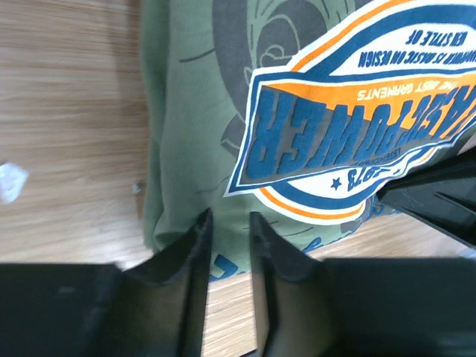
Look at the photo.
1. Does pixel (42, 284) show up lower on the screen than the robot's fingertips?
yes
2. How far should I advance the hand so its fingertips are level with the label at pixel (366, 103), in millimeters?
28mm
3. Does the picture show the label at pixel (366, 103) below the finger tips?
no
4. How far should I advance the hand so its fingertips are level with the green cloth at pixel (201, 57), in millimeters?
7mm
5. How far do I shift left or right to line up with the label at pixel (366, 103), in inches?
right 2.4in
